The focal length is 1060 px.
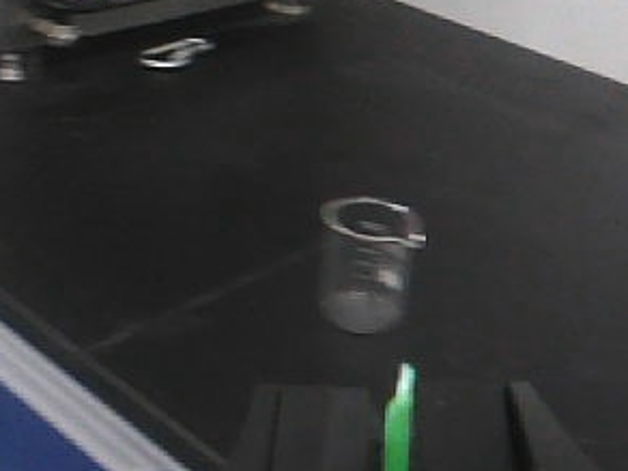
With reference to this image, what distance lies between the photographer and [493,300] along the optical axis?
729 mm

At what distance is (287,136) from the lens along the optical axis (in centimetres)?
94.1

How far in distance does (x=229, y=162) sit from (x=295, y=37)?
338 millimetres

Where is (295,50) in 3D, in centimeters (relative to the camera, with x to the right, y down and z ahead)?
(-2.0, -19.8, 113.6)

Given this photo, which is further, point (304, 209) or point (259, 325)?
point (304, 209)

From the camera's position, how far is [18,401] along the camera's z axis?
788 mm

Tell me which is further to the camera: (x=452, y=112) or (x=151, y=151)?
(x=452, y=112)

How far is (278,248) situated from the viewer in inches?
30.25

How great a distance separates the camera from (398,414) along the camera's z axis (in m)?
0.111

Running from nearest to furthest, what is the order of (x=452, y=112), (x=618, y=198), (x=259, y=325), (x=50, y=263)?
(x=259, y=325) → (x=50, y=263) → (x=618, y=198) → (x=452, y=112)

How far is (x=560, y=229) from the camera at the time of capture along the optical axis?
2.723 ft

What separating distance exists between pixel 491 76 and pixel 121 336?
600mm

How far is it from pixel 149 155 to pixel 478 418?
0.792m

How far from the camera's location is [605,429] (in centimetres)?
61.6

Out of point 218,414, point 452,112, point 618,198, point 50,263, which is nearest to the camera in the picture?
point 218,414

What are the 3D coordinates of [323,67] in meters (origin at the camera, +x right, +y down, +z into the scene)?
(0.009, -0.174, 1.099)

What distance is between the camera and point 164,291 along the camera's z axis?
71.0 centimetres

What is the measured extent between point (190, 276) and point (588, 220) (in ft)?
1.072

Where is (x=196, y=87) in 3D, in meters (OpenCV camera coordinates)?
(-0.112, -0.142, 1.021)

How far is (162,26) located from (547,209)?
0.471 m

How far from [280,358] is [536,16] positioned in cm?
70.0

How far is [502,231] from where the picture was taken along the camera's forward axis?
818 millimetres

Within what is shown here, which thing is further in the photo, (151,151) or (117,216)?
(151,151)
